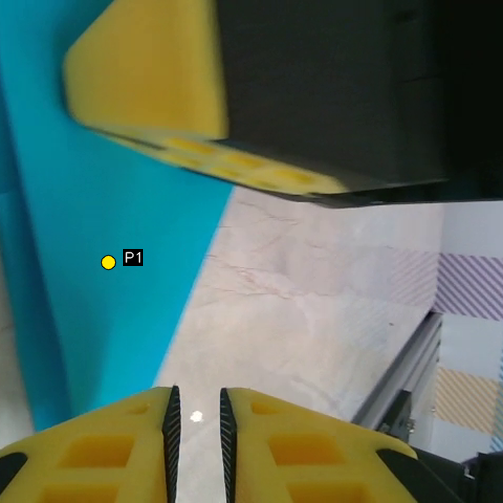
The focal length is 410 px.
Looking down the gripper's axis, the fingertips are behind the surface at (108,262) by 3 centimetres.
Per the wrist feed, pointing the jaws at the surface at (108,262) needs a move up.
